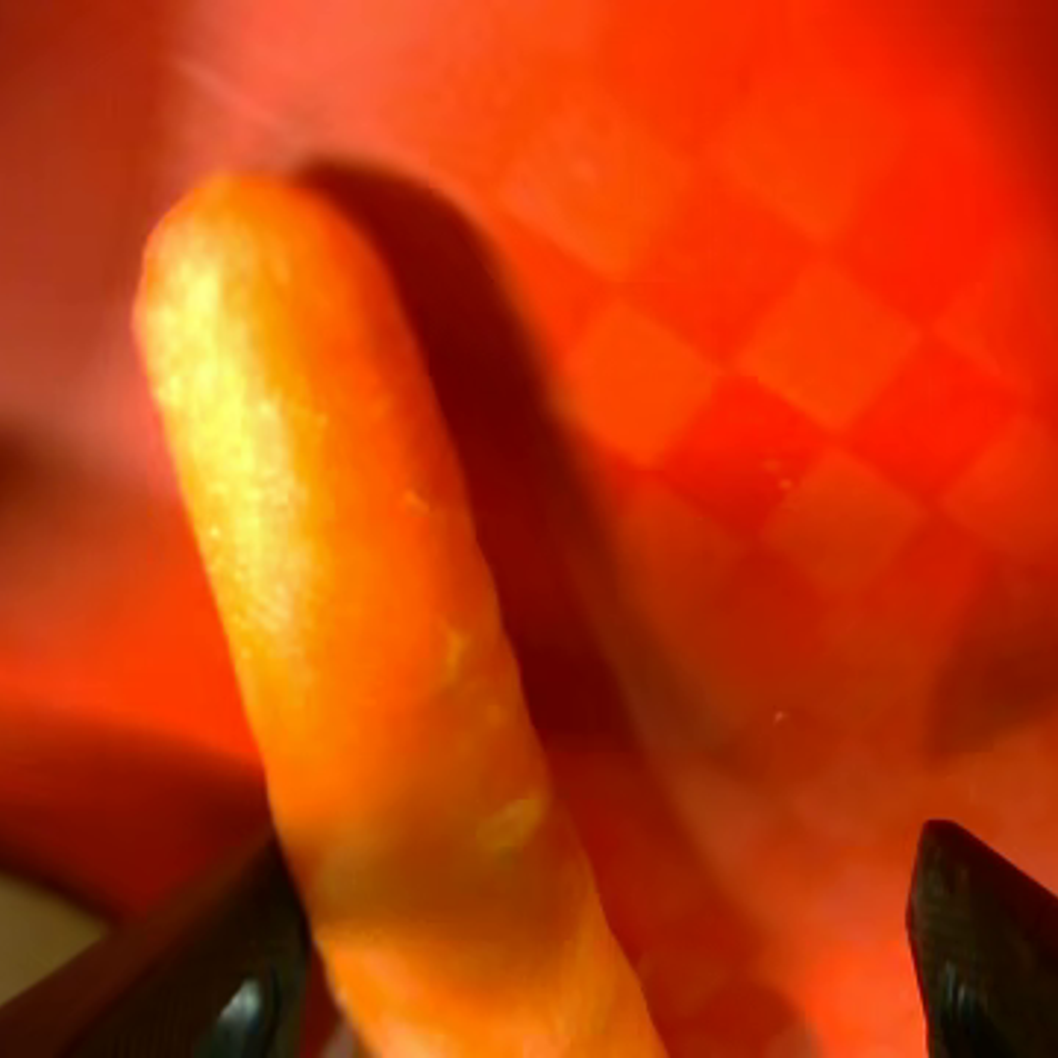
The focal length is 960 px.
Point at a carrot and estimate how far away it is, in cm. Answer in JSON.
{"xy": [477, 965], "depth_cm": 8.3}
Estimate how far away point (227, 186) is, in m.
0.07
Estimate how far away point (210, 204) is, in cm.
7.0
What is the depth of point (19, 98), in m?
0.07
